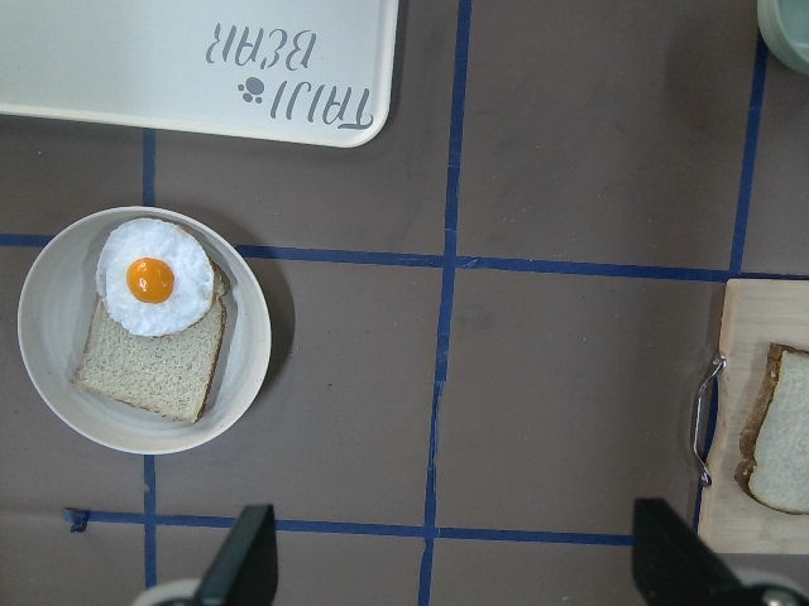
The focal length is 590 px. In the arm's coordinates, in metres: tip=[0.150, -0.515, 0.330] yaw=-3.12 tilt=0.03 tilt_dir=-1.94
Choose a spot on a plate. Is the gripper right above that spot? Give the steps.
Plate: at (57, 299)
Going straight down, the gripper lands at: (417, 339)
Offset right in the image ≈ -0.290 m
Offset up in the image ≈ 0.040 m
Image right, in the arm's axes = (cos(yaw), sin(yaw)) = (cos(-3.12), sin(-3.12)) = (-1.000, -0.022)
Image up, in the arm's axes = (-sin(yaw), cos(yaw)) = (0.022, -1.000)
Move = offset right × image right + offset up × image up = -0.290 × (-1.000, -0.022) + 0.040 × (0.022, -1.000) = (0.291, -0.034) m
New position = tip + move = (0.150, -0.515) + (0.291, -0.034) = (0.441, -0.549) m
Length of the move = √(0.291² + (-0.034)²) = 0.293 m
Lined up (within 0.02 m)? 0.293 ≥ 0.02, so no
